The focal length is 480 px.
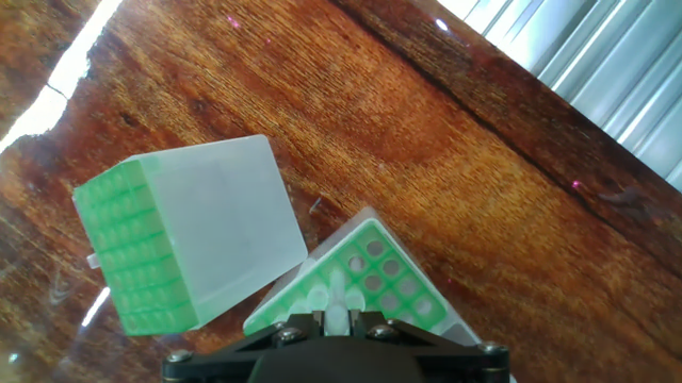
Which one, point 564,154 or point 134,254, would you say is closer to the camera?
point 134,254

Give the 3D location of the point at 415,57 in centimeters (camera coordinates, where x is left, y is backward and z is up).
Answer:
(-6.7, -45.5, 12.3)

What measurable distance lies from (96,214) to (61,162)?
0.161 m

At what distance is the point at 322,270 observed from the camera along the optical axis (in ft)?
1.077

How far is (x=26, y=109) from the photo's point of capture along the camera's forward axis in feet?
1.551

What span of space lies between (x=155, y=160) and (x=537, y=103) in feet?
1.116

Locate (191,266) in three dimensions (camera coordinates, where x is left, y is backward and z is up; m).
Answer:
(0.107, -0.338, -0.055)

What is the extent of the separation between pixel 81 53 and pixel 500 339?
19.37 inches

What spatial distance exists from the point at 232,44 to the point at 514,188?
0.992 ft

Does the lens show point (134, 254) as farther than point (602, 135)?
No

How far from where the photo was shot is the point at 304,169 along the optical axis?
46.7 centimetres

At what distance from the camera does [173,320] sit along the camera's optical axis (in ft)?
1.087

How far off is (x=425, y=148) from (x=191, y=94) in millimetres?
232

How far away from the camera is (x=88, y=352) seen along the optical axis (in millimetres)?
487

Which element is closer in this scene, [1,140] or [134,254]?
[134,254]

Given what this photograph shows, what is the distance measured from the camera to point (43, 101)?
47.2cm

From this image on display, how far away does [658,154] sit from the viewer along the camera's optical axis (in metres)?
0.455

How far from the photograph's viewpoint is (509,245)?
0.465 m

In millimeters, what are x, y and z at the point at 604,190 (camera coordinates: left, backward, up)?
(-247, -458, -3)

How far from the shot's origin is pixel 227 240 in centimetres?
36.8

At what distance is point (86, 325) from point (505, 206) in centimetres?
43.0
